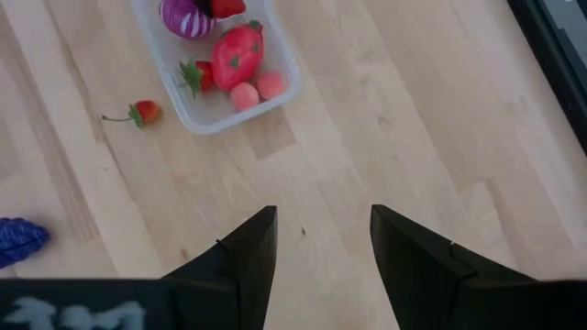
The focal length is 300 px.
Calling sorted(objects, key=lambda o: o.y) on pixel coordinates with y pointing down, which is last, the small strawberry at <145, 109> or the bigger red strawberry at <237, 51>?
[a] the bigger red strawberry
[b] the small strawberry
[b] the small strawberry
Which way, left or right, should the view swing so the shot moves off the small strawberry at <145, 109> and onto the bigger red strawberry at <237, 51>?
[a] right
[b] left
[a] right
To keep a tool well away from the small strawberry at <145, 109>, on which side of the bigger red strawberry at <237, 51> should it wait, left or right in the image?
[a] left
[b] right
[b] right
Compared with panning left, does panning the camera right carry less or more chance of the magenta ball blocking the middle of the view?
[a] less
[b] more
[a] less
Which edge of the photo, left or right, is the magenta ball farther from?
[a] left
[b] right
[b] right
